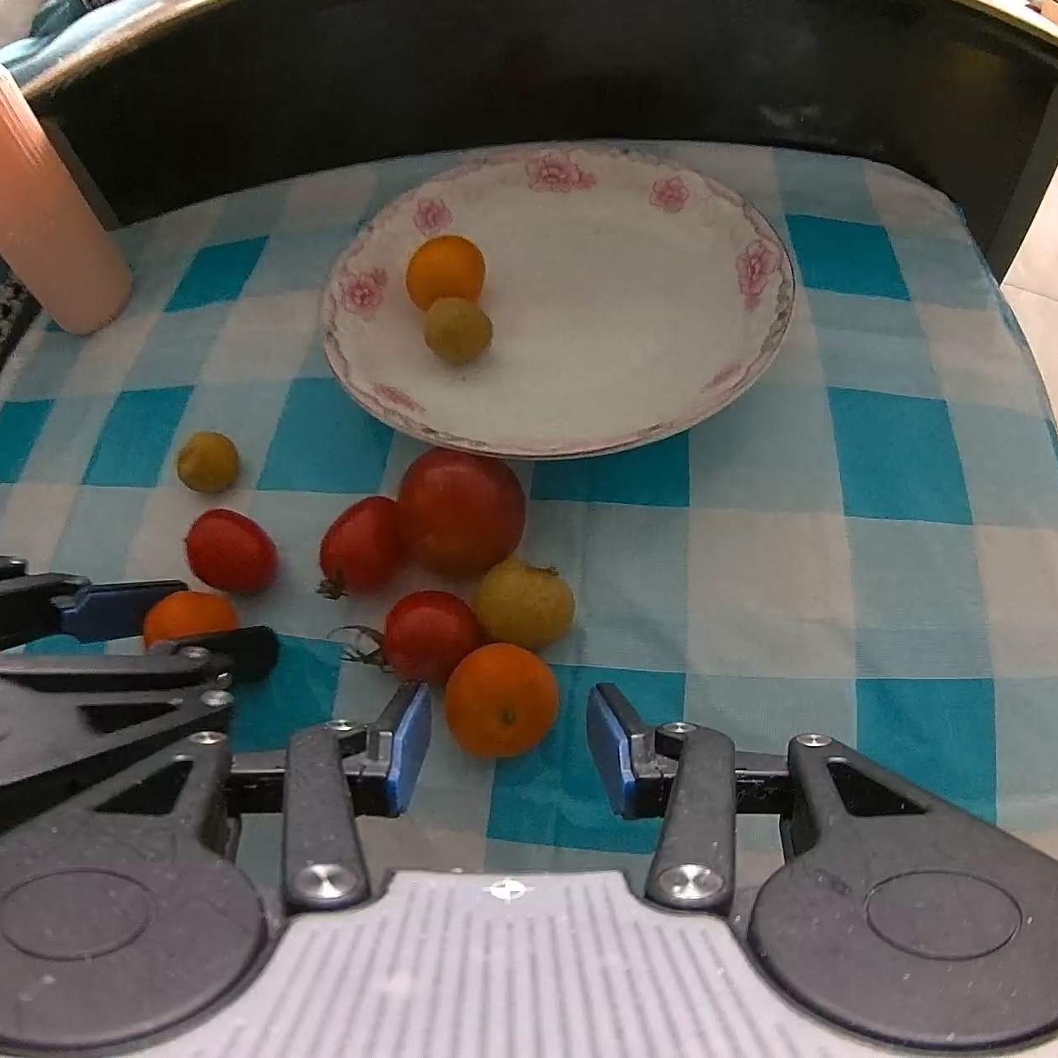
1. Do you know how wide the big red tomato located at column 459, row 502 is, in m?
0.041 m
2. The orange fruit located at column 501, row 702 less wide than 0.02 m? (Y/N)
N
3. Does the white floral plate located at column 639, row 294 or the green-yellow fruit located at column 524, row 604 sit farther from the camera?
the white floral plate
